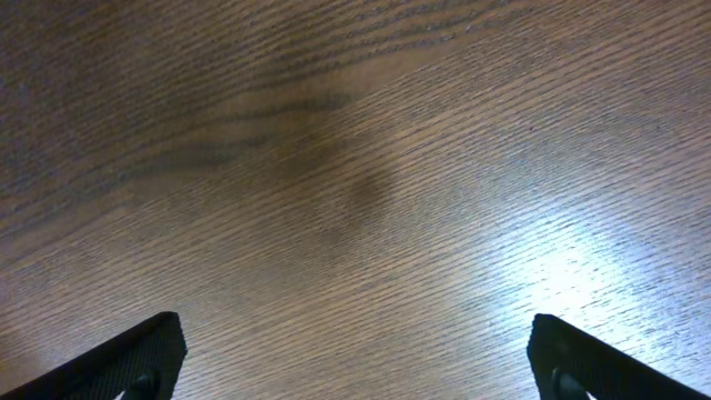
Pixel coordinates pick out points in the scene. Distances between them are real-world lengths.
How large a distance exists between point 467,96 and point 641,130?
0.231ft

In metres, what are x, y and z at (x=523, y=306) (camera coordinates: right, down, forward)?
(0.075, 0.047, 0.156)

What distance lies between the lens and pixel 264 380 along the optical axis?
168 mm

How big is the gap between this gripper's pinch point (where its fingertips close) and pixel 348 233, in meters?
0.06

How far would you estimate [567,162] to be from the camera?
5.69 inches

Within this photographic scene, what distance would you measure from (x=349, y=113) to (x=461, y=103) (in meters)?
0.04

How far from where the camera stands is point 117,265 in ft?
0.53

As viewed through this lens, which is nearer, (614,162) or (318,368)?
(614,162)

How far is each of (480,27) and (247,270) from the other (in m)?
0.14

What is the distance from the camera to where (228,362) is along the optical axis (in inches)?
6.59

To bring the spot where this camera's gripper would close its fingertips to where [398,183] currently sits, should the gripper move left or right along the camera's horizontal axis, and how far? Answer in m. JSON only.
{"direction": "right", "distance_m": 0.019}

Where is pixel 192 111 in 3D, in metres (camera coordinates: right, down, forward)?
(-0.065, -0.035, 0.146)

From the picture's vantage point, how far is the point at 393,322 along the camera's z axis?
0.16 metres

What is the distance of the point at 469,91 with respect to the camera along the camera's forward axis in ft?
0.46

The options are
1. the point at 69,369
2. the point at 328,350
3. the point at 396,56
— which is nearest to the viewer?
the point at 69,369

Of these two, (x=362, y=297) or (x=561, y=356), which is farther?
(x=362, y=297)

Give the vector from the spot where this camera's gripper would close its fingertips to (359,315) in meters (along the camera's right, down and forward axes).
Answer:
(0.003, 0.017, 0.065)

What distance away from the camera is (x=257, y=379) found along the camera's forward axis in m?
0.17

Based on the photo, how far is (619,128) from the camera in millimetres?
141

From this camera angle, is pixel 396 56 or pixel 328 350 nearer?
pixel 396 56

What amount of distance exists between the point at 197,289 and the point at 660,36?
213mm

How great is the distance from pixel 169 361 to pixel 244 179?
79 millimetres

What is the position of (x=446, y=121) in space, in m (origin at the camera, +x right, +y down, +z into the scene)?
(0.037, -0.031, 0.143)

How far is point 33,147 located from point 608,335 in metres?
0.26

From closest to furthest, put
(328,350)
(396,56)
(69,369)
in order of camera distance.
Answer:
1. (69,369)
2. (396,56)
3. (328,350)

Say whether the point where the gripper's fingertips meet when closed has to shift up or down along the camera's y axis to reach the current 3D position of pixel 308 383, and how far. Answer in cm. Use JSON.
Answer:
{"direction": "down", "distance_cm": 5.2}

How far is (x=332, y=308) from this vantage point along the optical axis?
160 mm
